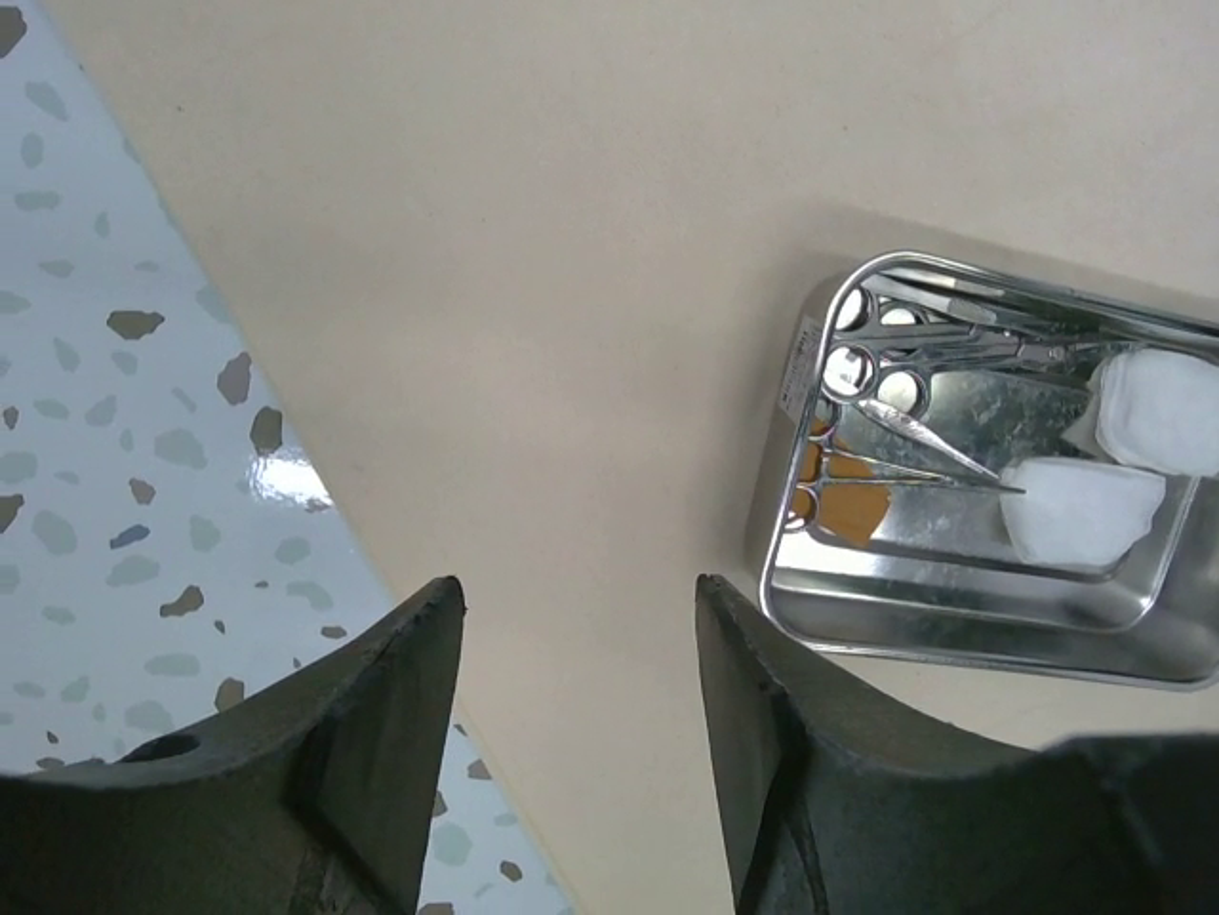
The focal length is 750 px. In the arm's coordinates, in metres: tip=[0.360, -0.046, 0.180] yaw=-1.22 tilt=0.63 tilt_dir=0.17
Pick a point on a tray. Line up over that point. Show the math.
Tray: at (938, 589)
Where the gripper would land: (544, 436)
Gap right in the picture: about 0.186 m
Gap up in the picture: about -0.079 m
Picture right, in the arm's axes = (cos(yaw), sin(yaw)) = (cos(-1.22), sin(-1.22)) = (0.344, -0.939)
Picture up, in the arm's axes = (-sin(yaw), cos(yaw)) = (0.939, 0.344)
Move = gap right * picture right + gap up * picture up = 0.186 * (0.344, -0.939) + (-0.079) * (0.939, 0.344) = (-0.010, -0.202) m
Target = tip + move = (0.360, -0.046) + (-0.010, -0.202) = (0.350, -0.248) m
Distance to move = sqrt((-0.010)^2 + (-0.202)^2) = 0.202 m
Lined up before the move (within 0.02 m)? 0.202 >= 0.02, so no
